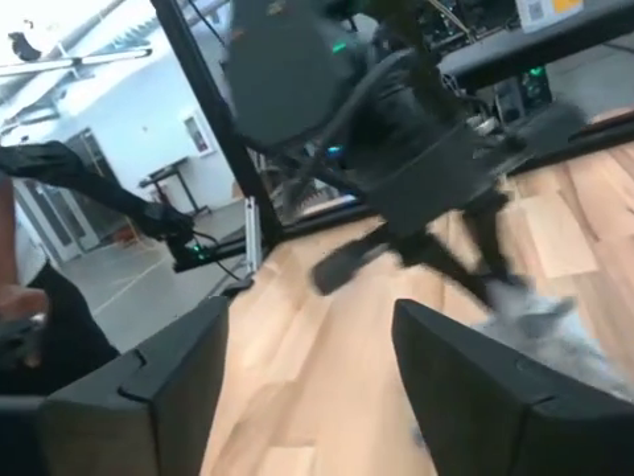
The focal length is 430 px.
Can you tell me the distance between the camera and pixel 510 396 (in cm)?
6.6

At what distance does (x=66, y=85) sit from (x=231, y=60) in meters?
5.186

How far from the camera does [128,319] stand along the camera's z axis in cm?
319.7

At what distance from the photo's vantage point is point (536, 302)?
0.267 metres

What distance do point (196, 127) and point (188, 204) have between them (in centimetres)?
88.4

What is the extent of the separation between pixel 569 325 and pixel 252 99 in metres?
0.218

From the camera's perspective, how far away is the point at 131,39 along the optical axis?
14.082 ft

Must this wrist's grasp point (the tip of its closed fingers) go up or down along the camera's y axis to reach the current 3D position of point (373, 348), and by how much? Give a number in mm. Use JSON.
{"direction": "down", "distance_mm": 88}

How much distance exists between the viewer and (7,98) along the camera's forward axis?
4.305 metres

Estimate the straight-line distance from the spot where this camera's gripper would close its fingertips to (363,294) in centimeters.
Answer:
42.8

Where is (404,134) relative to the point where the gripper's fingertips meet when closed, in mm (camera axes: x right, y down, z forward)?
(45, -75, 125)

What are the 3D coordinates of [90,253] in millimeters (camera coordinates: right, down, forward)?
(-2803, 188, 5085)

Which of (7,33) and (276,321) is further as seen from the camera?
(7,33)

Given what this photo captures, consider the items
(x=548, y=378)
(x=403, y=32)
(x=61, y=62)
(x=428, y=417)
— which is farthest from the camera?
(x=61, y=62)

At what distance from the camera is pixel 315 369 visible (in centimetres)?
43.0

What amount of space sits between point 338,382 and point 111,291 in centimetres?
407.3

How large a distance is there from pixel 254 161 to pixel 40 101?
482.8 cm

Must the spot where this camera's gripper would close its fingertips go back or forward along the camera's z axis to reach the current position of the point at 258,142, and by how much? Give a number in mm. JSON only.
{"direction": "forward", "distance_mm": 113}

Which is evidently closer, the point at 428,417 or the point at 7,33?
the point at 428,417

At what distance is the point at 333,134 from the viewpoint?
0.713ft

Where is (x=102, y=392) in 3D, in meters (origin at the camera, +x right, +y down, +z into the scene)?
(-0.030, 0.022, 0.058)

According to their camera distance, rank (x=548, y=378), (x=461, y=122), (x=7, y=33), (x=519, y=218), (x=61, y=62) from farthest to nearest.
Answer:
(x=61, y=62) → (x=7, y=33) → (x=519, y=218) → (x=461, y=122) → (x=548, y=378)

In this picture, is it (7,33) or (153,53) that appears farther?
(153,53)

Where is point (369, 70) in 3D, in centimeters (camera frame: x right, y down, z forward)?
(2.6, -8.6, 22.5)

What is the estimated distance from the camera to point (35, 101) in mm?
4397

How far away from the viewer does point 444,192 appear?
0.225 meters

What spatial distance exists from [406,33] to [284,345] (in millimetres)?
355
